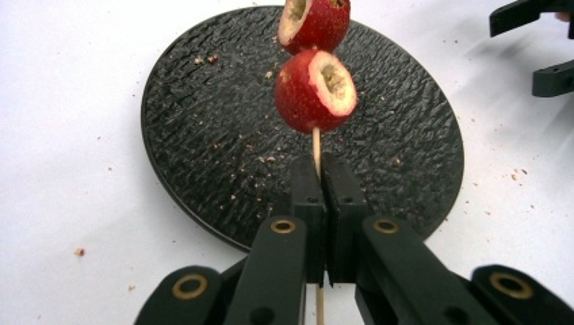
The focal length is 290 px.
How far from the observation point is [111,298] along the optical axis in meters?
0.14

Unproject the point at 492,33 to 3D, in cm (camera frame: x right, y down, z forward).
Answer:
(20.2, -12.8, 28.7)

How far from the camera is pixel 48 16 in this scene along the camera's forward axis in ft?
0.72

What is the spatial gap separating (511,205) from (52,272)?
0.920ft

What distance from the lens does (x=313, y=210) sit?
75 millimetres

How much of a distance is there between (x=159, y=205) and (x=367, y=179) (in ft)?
0.41

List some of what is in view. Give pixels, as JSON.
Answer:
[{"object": "thin wooden skewer", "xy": [316, 145]}]

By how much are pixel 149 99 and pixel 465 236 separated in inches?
8.39

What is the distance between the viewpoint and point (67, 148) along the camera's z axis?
0.17 metres

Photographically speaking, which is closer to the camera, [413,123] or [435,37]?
[413,123]

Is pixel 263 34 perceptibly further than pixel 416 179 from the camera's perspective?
Yes

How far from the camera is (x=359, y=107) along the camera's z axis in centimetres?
21.7

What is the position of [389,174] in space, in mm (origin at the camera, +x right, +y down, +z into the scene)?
(65, 7, 187)

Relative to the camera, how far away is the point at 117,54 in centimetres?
21.4

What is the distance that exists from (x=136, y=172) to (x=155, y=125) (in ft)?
0.10

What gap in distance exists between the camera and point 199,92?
0.627 ft

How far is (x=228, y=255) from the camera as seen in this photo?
15.7 cm

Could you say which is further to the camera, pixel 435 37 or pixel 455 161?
pixel 435 37
